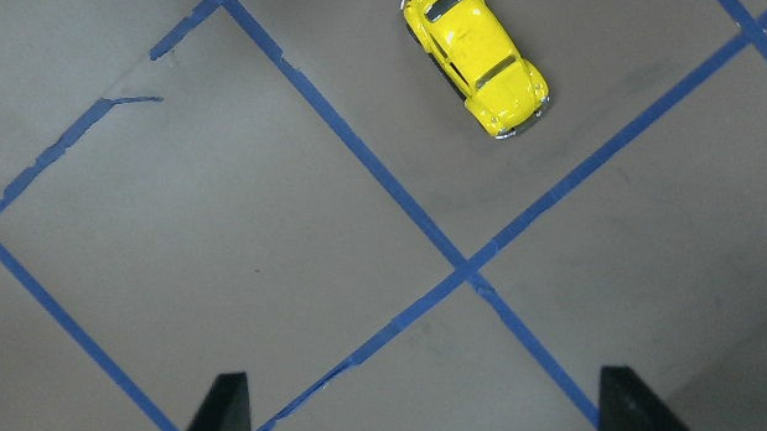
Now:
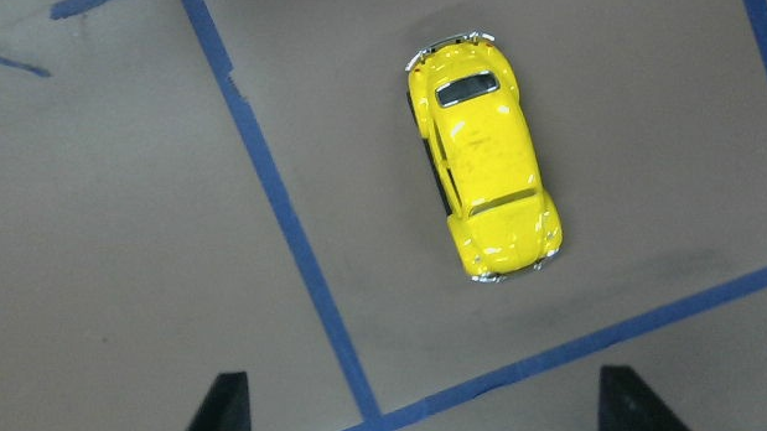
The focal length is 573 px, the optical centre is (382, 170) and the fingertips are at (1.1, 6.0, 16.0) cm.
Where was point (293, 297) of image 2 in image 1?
[375, 196]
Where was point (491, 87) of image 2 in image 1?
out of view
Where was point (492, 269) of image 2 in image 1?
[507, 126]
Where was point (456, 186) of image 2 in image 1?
[460, 72]
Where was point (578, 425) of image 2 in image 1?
[611, 219]
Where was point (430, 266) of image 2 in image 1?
[463, 141]
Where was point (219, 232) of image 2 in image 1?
[310, 168]
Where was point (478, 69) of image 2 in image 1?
out of view
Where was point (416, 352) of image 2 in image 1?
[476, 206]
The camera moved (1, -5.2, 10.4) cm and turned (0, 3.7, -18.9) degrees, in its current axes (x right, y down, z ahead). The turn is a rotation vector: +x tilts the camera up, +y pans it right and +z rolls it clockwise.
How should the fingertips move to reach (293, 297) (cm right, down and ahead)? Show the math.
Match in image 1: (375, 196)
Lens distortion: small
Without the rotation = (375, 196) rotated by (0, -3.7, 18.9) degrees = (330, 186)
Parallax in y = 186 - 297 = -111 px
Pixels from centre = 186 - 170 = 16 px
Depth = (focal length * move down - pixels from centre * move ahead) / parallax = (573 * (-5.2) - 16 * 10.4) / (-111) = (-2979.6 - 166.4) / (-111) = -3146 / (-111) = 28.3 cm
Right of the camera = (x - centre x) * depth / focal length = (293 - 382) * 28.3 / 573 = -4.4 cm
Down from the camera = (y - centre y) * depth / focal length = (297 - 170) * 28.3 / 573 = 6.3 cm
From the fingertips = (right, down, depth) - fingertips = (-4.4, 6.3, 28.3) - (1.1, 6.0, 16.0) = (-5.5, 0.3, 12.3) cm
Would the fingertips close on that exact spot? no
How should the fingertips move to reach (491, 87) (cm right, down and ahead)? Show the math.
Match in image 1: out of view, so can't triangulate
Estimated depth ≈ 24.3 cm
Right of the camera = (x - centre x) * depth / focal length = (491 - 382) * 24.3 / 573 = 4.6 cm
Down from the camera = (y - centre y) * depth / focal length = (87 - 170) * 24.3 / 573 = -3.5 cm
From the fingertips = (right, down, depth) - fingertips = (4.6, -3.5, 24.3) - (1.1, 6.0, 16.0) = (3.5, -9.5, 8.3) cm
Would the fingertips close on that exact spot? no
